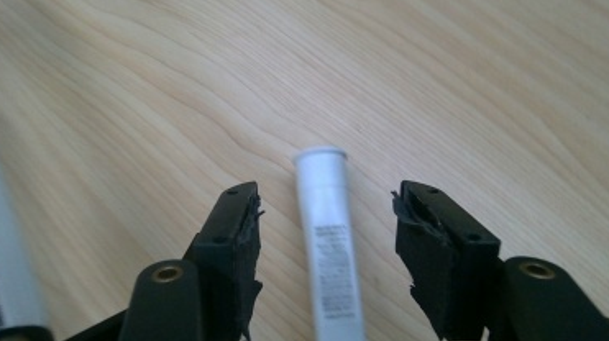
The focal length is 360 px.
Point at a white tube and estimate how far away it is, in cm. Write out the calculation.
Position in the image: (329, 250)
Edges: (307, 255), (353, 250)
Span in pixels = sqrt((353 - 307)^2 + (255 - 250)^2) = 46 px
True span ≈ 1.9 cm
Depth = focal length * true span / span in pixels = 360 * 1.9 / 46 = 14.9 cm
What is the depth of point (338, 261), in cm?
14.9
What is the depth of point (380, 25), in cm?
21.8
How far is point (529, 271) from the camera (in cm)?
6.9
